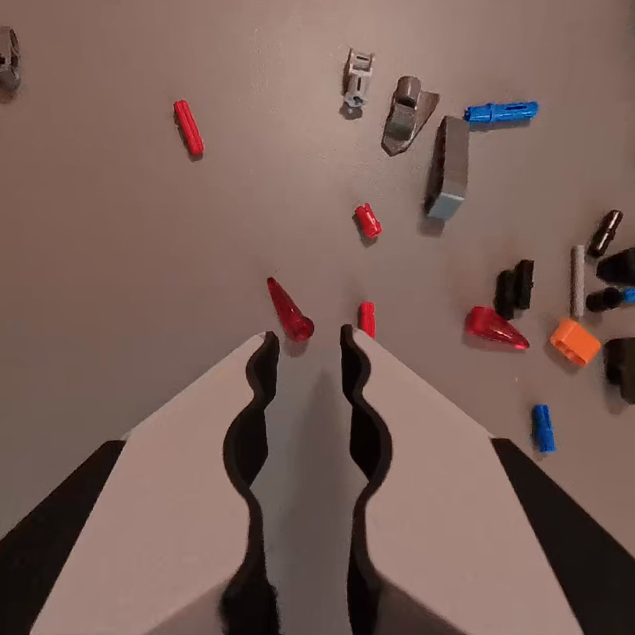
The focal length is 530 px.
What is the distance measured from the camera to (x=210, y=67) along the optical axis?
178mm

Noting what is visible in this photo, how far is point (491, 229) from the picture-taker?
185 mm

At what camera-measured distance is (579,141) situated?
0.194 metres

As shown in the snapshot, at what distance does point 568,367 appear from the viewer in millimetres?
182

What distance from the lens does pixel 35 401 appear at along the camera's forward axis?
0.156 m

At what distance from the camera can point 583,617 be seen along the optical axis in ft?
0.202

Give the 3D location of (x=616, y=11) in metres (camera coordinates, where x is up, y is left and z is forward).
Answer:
(0.103, -0.103, 0.202)

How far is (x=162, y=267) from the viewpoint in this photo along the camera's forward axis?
167mm

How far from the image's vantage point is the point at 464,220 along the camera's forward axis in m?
0.184

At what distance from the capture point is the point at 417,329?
0.578ft

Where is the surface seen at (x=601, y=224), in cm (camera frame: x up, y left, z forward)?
(3.0, -9.7, 19.0)

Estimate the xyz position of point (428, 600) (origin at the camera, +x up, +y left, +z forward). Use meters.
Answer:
(-0.036, -0.014, 0.063)
